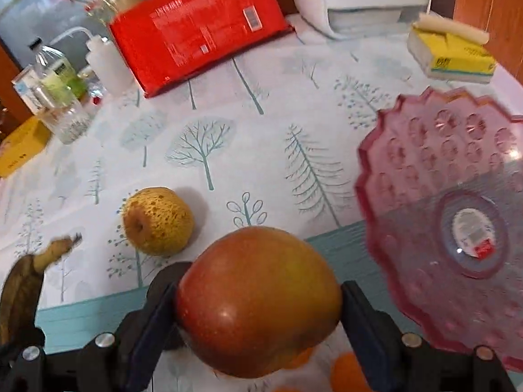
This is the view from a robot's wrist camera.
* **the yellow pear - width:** 2.8 in
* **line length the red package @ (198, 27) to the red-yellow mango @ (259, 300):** 17.2 in
